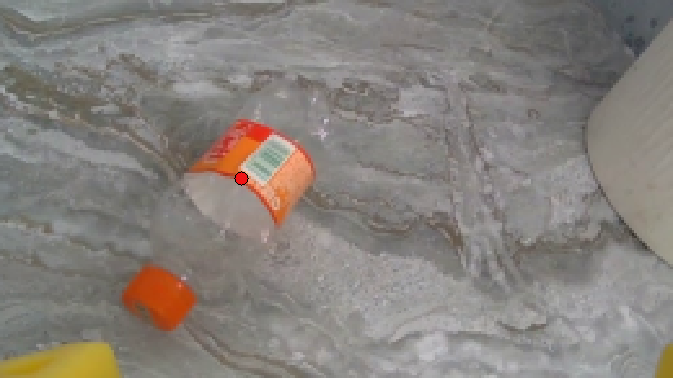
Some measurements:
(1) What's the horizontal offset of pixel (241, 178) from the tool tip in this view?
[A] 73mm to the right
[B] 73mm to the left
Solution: [B]
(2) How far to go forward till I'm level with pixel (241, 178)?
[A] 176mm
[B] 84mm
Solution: [A]
